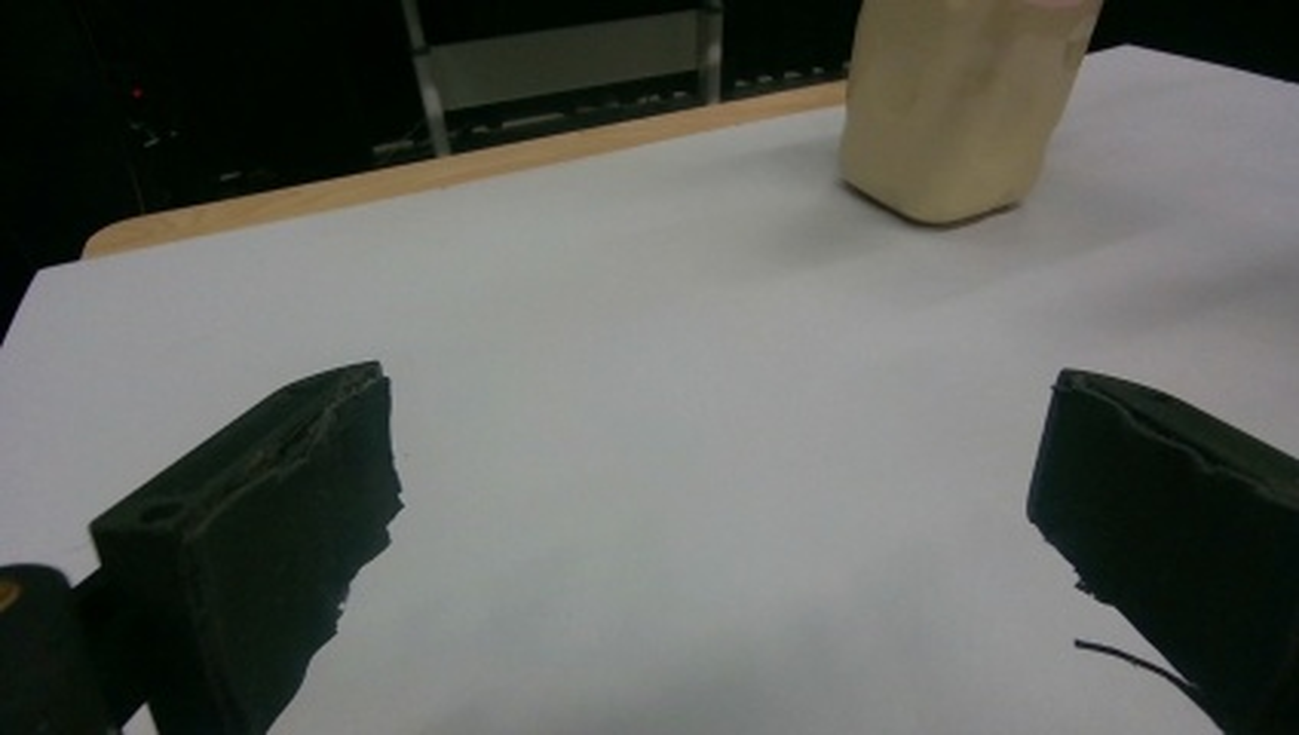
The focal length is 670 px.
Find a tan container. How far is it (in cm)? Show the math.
Position in the image: (966, 65)
Edge pixels: (850, 111), (1061, 111)
Size in pixels = 1061 - 850 = 211 px
Real size ~ 9.6 cm
Depth = focal length * real size / size in pixels = 670 * 9.6 / 211 = 30.5 cm
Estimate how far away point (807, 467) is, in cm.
21.3
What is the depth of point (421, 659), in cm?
16.6
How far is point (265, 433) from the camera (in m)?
0.069
